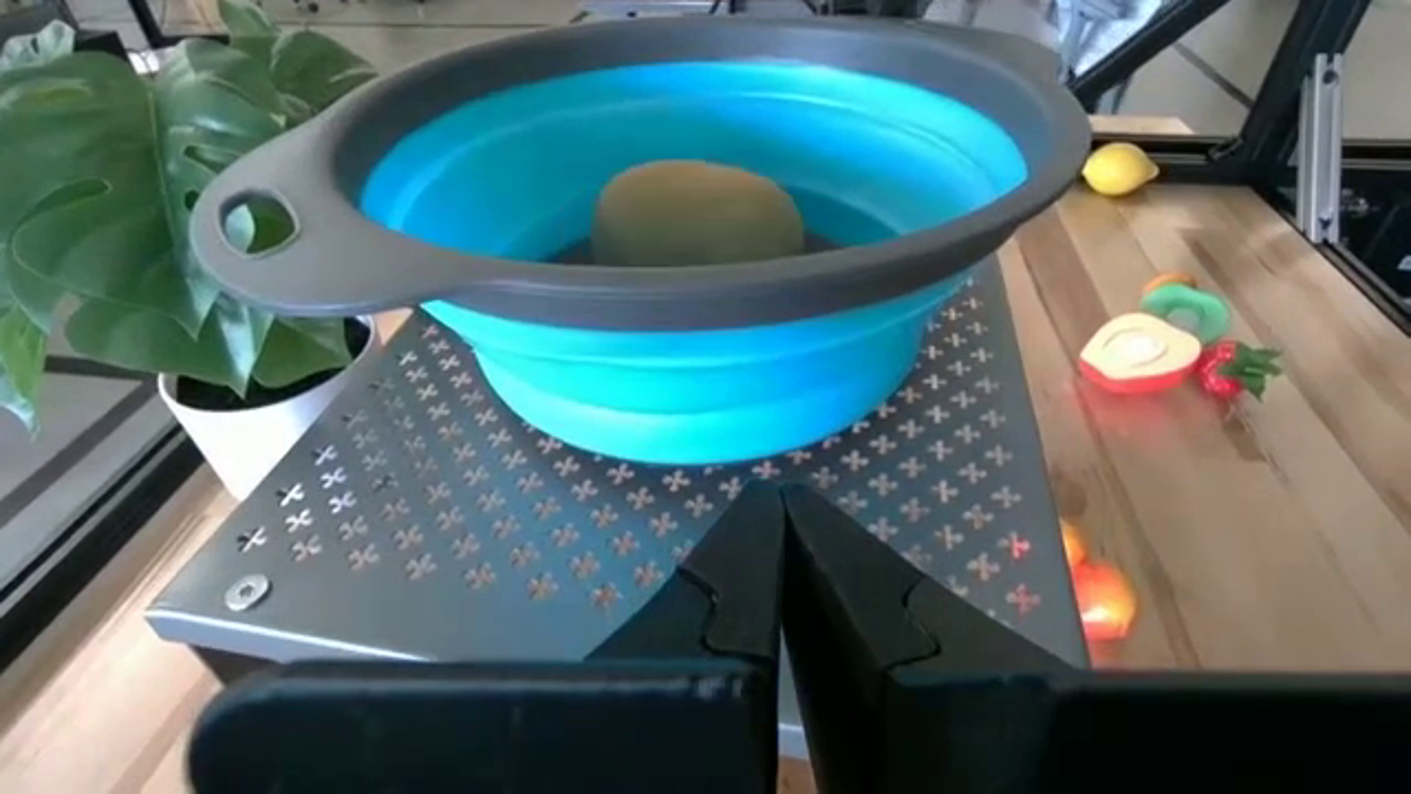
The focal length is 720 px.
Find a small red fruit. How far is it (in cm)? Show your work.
Pixel: (1237, 367)
Edge pixels: (1198, 369), (1279, 369)
Size in the image = 1279 - 1198 = 81 px
True size: about 4.4 cm
Depth = focal length * true size / size in the image = 720 * 4.4 / 81 = 39.1 cm
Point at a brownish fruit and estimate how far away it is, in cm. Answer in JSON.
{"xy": [688, 212], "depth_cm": 21.1}
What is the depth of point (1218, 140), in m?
0.660
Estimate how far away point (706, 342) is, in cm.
13.8
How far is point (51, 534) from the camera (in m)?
0.334
